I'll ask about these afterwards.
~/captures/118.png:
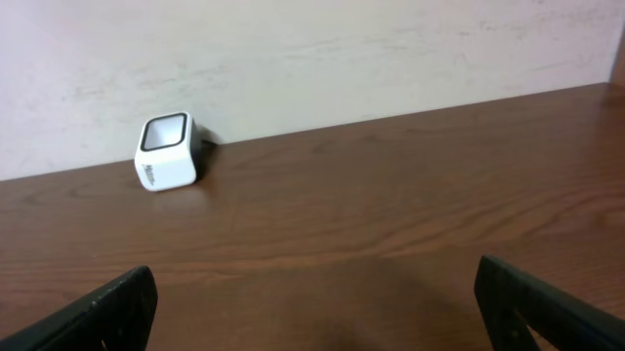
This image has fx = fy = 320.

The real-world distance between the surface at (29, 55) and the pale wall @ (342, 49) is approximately 20.8 in.
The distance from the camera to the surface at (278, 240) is 14.1 in.
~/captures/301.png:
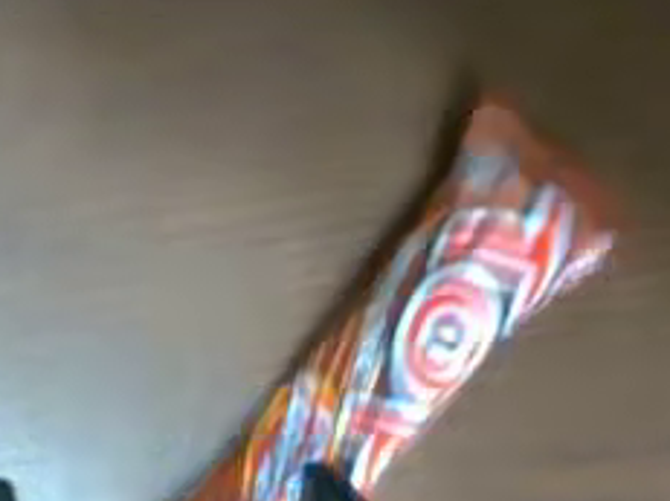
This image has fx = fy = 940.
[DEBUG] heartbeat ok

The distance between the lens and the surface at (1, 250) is 8.9 in.
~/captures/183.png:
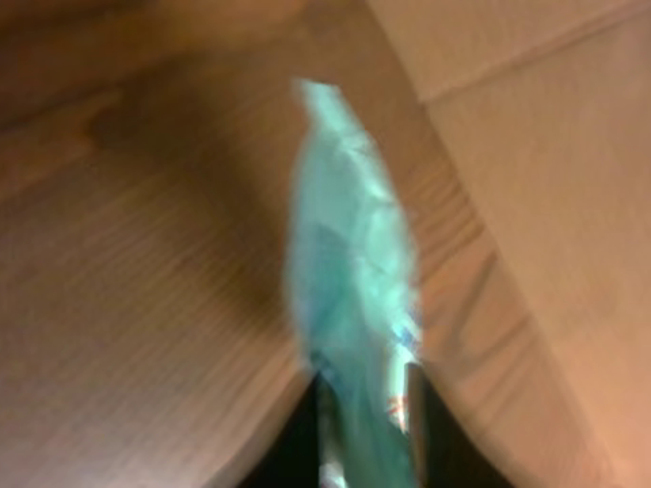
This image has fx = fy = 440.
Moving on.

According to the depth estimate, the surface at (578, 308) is 12.2 in from the camera.
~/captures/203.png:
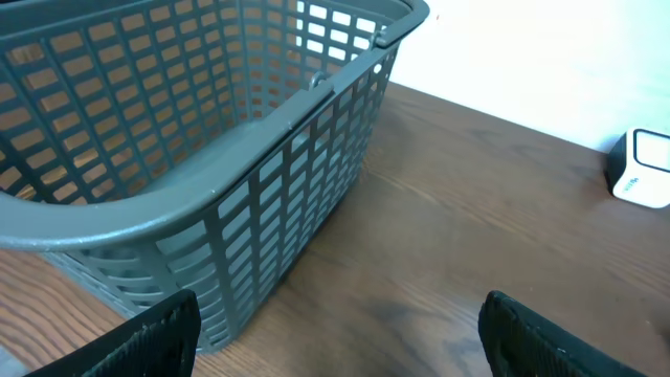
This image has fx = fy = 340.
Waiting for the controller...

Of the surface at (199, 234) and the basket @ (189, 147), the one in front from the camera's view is the surface at (199, 234).
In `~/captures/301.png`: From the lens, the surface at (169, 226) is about 9.4 in away.
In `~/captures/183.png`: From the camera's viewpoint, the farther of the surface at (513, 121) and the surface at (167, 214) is the surface at (513, 121).
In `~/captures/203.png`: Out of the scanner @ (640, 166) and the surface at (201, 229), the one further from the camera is the scanner @ (640, 166).
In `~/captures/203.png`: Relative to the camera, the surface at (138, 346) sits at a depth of 2.8 in.
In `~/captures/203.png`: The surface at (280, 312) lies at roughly 15.6 in from the camera.
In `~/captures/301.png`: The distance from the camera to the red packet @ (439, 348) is 10.2 in.
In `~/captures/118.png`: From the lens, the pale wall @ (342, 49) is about 21.0 in away.
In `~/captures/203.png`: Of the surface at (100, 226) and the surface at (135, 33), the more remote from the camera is the surface at (135, 33).
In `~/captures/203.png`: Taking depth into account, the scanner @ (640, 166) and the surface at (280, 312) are 24.1 in apart.
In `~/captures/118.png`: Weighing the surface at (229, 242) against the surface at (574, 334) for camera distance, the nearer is the surface at (574, 334).
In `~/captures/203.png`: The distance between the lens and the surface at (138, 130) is 16.5 in.
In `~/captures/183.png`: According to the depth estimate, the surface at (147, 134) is 7.2 in from the camera.
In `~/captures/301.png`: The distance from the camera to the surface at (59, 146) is 9.0 in.
